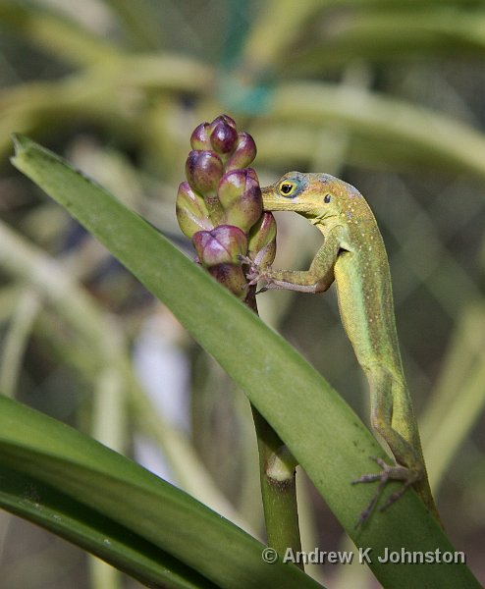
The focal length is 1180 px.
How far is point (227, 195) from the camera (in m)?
0.290
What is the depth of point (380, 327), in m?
0.390
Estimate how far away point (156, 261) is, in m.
0.275
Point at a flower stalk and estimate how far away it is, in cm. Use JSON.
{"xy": [223, 253], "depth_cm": 28.6}
